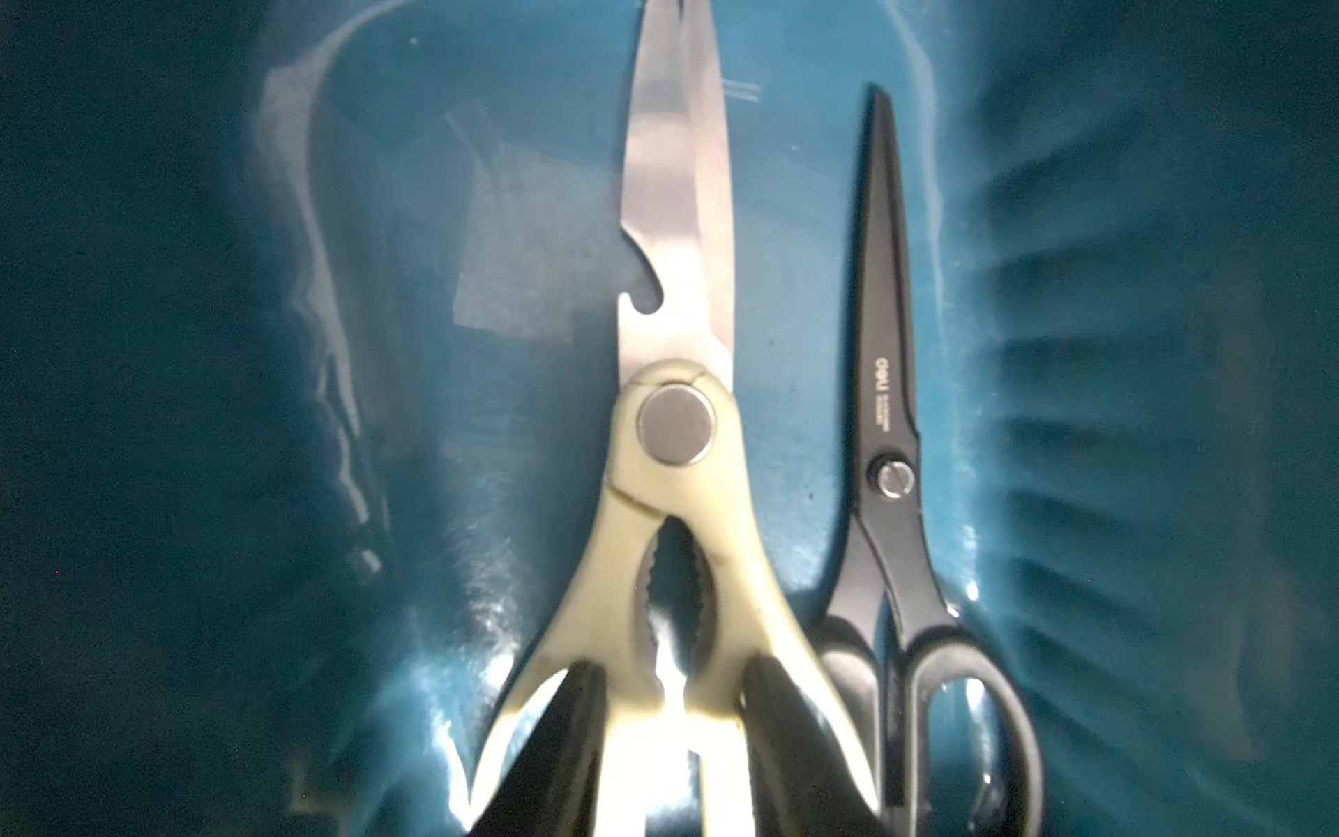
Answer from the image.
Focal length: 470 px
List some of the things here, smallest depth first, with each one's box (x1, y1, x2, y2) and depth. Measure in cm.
- cream-handled kitchen scissors: [472, 0, 879, 837], 8.4 cm
- blue plastic bin: [0, 0, 1339, 837], 9.0 cm
- black scissors: [815, 91, 1043, 835], 10.8 cm

